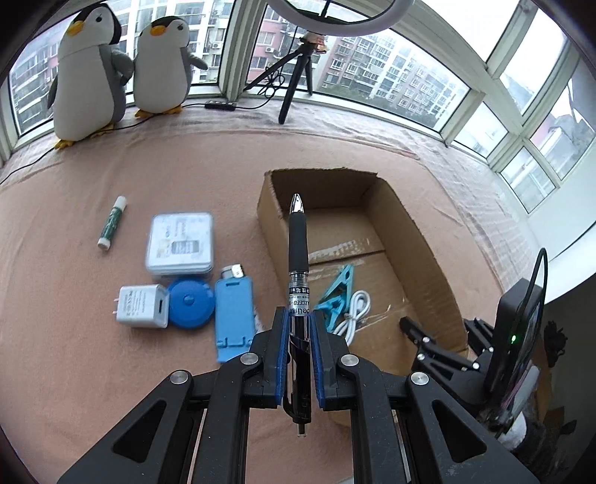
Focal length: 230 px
Does the spot at pixel (430, 173) lie beyond 1.1 m of the camera? -> No.
What's the distance from my viewpoint to the black gel pen at (298, 261)? (in m) -> 0.125 m.
which is deeper the cardboard box at (417, 238) or the blue phone stand at (235, 317) -> The cardboard box.
Let me know the depth of the spot at pixel (467, 269). (in m) -> 0.359 m.
Give me the range from the camera to the spot at pixel (393, 164). (in m) -> 0.466 m.
distance from the black gel pen at (298, 261) to the blue phone stand at (235, 317)? (in m) -> 0.105 m.
Tell me how far into the scene the spot at pixel (104, 250) sits, measured from the camera. (in m) -> 0.191 m.
Estimate the distance from the camera to the spot at pixel (484, 157). (in m) -> 1.063 m.
